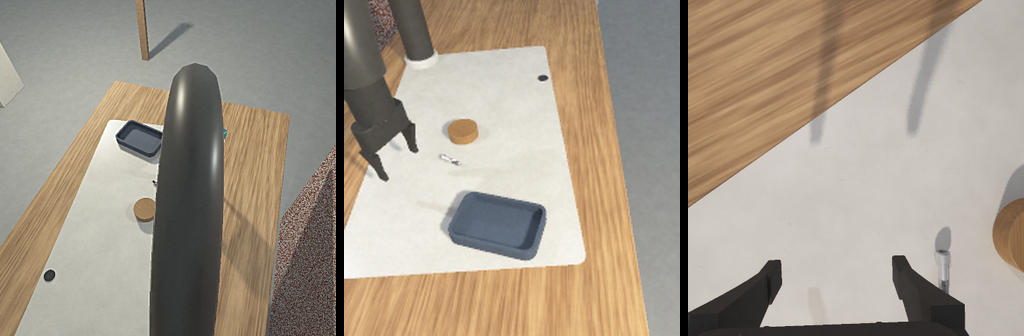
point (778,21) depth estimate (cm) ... 19
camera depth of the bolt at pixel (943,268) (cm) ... 19
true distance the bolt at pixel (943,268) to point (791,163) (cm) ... 15
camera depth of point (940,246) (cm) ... 20
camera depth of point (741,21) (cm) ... 19
